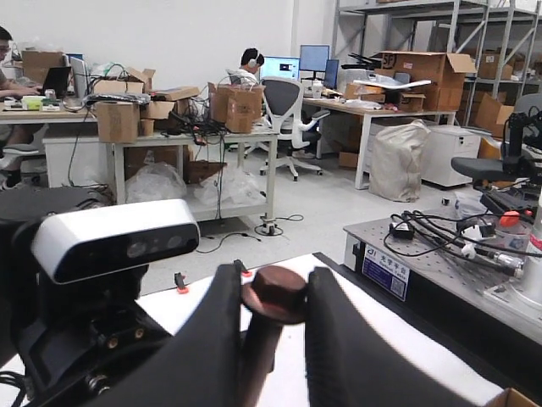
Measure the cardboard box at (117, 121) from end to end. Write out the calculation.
Actual span ≈ 22.2 cm
Endpoints: (117, 102), (117, 142)
Apparent span = 142 - 102 = 40 px
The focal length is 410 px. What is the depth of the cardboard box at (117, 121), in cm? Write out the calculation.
Depth = focal length × actual span / apparent span = 410 × 22.2 / 40 = 227.6 cm
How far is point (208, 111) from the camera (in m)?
2.921
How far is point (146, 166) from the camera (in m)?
2.863
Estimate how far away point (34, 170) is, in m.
2.882
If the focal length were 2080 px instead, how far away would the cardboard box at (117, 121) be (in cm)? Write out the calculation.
Depth = focal length × actual span / apparent span = 2080 × 22.2 / 40 = 1154.4 cm
